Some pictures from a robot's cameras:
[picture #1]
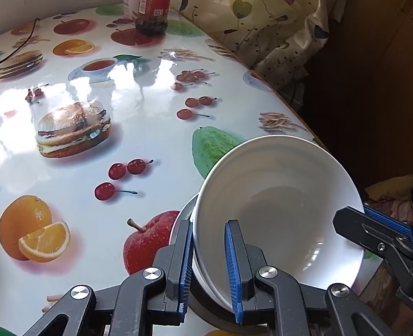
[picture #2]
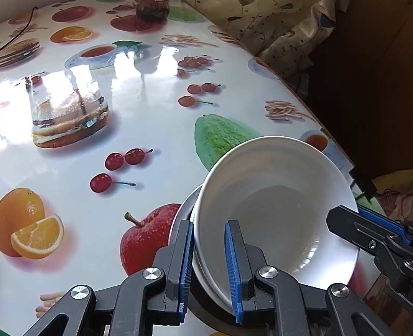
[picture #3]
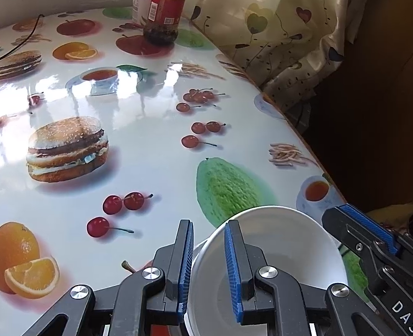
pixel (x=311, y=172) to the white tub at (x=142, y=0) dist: 423 millimeters
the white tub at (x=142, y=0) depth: 355 millimeters
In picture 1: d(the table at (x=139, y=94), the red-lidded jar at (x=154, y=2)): 205 millimeters
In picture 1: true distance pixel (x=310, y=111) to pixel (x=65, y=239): 1066 millimeters
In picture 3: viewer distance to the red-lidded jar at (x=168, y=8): 324 millimeters
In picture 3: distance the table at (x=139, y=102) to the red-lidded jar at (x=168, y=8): 188 millimeters
